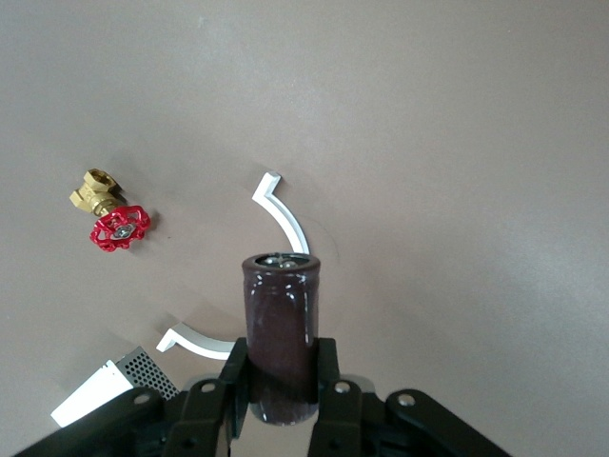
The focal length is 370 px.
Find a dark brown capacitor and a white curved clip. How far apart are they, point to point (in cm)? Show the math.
Dark brown capacitor: at (282, 281), depth ≈ 12.8 cm
White curved clip: at (263, 195), depth ≈ 30.5 cm
Offset across the image ≈ 5.5 cm
Depth offset = 30.5 − 12.8 = 17.7 cm
Distance = √(offset across the image² + depth offset²) = √(5.5² + 17.7²) = 18.5 cm
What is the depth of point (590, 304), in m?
0.299
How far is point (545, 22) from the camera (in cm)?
27.5
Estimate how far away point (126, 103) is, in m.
0.339
